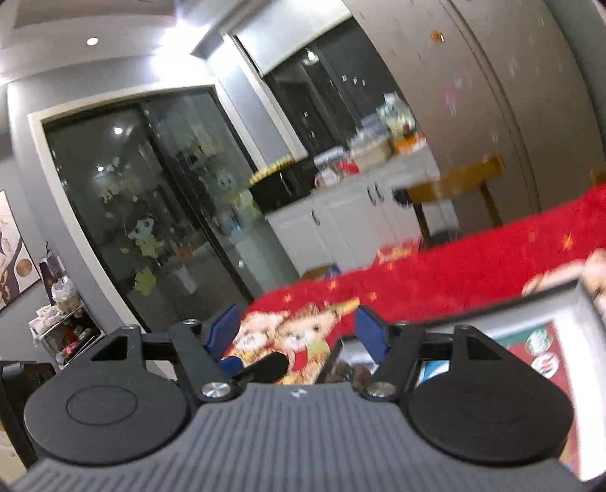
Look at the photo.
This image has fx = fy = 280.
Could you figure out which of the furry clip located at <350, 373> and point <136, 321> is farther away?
point <136, 321>
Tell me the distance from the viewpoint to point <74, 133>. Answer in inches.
49.0 inches
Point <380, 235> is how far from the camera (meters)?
1.856 meters
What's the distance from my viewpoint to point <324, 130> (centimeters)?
219.4 centimeters
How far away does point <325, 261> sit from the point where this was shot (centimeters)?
217.6 centimeters
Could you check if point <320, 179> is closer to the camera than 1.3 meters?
nope
